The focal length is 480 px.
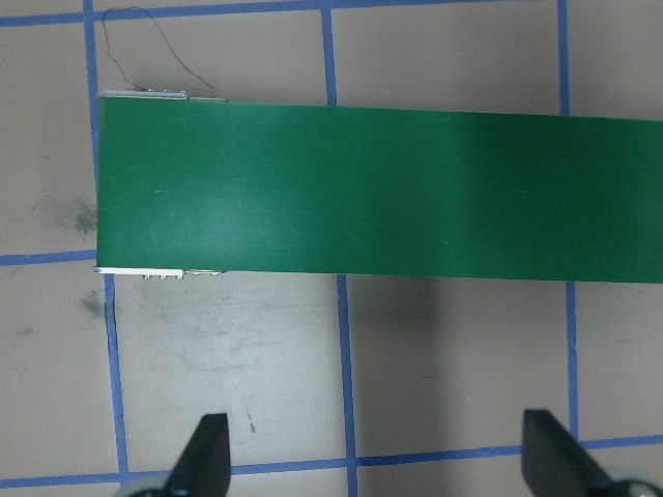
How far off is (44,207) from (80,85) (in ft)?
0.43

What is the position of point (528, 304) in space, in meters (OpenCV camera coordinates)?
(0.205, 0.061, 0.508)

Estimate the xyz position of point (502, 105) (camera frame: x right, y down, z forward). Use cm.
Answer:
(17.4, -14.9, 49.9)

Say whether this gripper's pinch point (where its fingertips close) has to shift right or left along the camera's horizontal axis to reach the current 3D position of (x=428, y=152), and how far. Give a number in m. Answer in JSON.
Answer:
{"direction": "right", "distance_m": 0.072}

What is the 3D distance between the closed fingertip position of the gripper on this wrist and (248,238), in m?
0.29

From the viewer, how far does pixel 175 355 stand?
19.74 inches

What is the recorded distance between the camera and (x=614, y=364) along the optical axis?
514 mm

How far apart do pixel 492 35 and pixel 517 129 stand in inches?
5.02

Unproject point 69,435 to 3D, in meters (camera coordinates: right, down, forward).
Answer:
(-0.280, 0.198, 0.502)

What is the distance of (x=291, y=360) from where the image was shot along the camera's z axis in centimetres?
50.5

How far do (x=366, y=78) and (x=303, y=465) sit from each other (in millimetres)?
413

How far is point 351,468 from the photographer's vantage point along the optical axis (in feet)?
1.68

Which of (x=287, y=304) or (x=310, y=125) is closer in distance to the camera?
(x=310, y=125)

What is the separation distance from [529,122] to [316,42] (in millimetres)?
226

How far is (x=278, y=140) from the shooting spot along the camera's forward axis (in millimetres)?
426

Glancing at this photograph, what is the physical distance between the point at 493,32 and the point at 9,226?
0.54 metres

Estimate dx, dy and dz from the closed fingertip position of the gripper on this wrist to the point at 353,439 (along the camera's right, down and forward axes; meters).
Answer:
(0.007, 0.146, 0.350)

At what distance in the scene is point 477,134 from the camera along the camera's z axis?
1.426ft

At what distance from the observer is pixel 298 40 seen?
0.49 m

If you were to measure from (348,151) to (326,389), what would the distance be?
0.820 feet

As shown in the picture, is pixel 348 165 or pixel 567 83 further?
pixel 567 83

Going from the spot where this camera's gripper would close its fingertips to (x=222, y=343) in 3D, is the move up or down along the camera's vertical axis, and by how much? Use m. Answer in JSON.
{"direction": "down", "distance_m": 0.042}

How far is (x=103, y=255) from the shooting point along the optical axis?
423mm

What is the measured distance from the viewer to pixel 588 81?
50.0 centimetres

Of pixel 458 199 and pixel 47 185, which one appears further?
pixel 47 185
